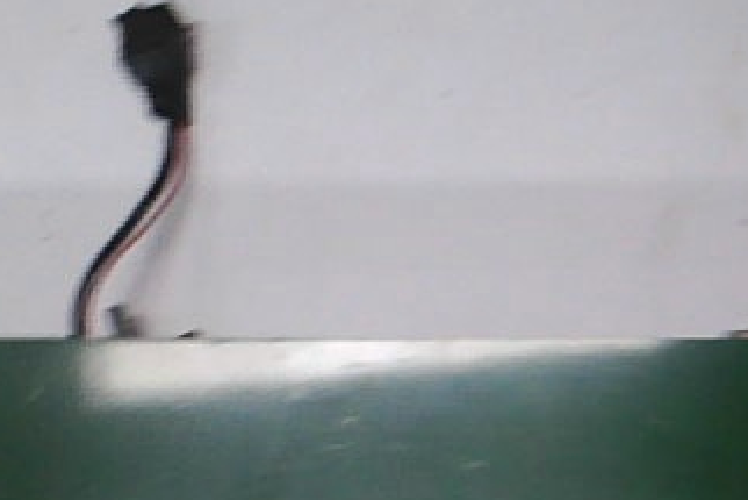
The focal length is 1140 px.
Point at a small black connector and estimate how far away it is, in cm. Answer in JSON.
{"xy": [156, 38], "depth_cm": 38.1}
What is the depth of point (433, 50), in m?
0.383
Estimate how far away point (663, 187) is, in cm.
35.9
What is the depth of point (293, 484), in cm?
27.7
